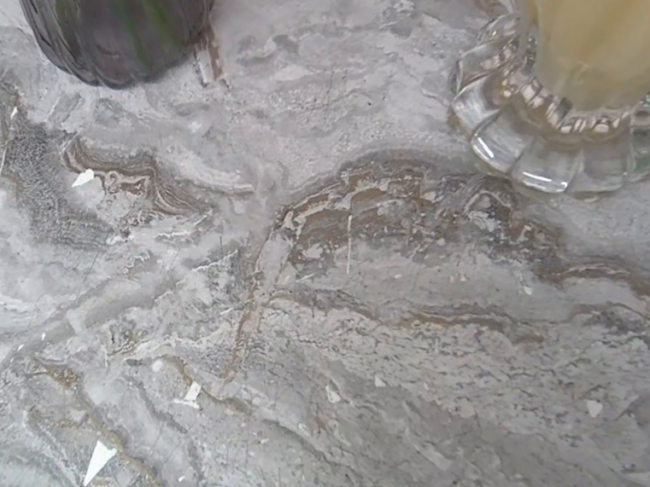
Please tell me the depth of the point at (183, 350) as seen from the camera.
25.3cm
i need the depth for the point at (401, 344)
25.8cm
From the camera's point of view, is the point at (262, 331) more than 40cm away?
no
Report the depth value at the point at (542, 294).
26.8cm
